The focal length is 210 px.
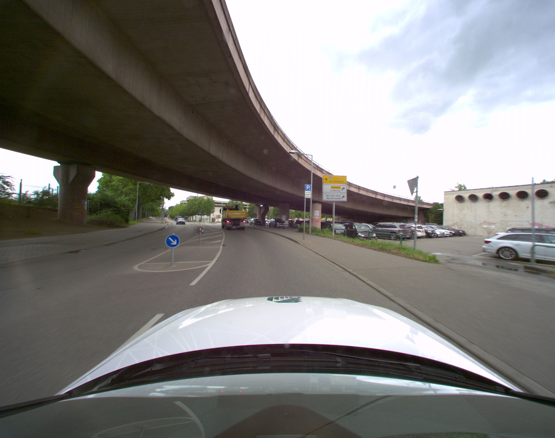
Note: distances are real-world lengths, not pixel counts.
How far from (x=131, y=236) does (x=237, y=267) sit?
14.3 metres

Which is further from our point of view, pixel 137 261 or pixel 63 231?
pixel 63 231

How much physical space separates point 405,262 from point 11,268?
12227 millimetres

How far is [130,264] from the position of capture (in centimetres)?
697

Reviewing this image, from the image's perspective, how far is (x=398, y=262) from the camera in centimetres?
646

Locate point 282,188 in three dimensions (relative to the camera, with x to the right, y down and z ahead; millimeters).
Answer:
(146, -3774, 27312)

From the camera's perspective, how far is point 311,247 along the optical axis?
1034 centimetres

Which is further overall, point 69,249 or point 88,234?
point 88,234

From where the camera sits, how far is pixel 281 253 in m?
8.85

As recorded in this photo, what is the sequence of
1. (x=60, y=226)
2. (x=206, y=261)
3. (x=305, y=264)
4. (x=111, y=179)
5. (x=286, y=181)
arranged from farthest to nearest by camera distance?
(x=111, y=179)
(x=286, y=181)
(x=60, y=226)
(x=206, y=261)
(x=305, y=264)

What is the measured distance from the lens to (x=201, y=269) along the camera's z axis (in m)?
6.33

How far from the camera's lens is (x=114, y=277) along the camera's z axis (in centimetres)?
551

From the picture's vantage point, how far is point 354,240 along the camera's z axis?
40.0 ft

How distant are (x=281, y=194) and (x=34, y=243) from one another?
2495 centimetres

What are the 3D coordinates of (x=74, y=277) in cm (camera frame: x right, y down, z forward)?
(-548, 155, 549)

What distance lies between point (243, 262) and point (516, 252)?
13.2 meters

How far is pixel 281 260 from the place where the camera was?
7.34m

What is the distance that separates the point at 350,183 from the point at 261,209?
22021 mm

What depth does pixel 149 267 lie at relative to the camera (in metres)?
6.59

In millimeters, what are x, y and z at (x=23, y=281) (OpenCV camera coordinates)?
(-6481, 1573, 5222)

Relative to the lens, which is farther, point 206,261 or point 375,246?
point 375,246

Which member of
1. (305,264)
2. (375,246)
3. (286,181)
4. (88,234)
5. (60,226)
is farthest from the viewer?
(286,181)

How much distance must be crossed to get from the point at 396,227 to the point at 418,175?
13363mm
